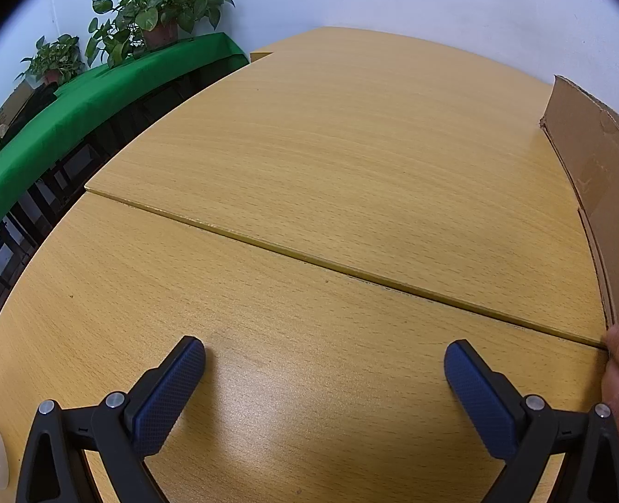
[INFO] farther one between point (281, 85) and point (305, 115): Point (281, 85).
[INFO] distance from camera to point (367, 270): 0.141 m.
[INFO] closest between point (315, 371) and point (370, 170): Point (315, 371).
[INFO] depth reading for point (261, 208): 0.171 m.
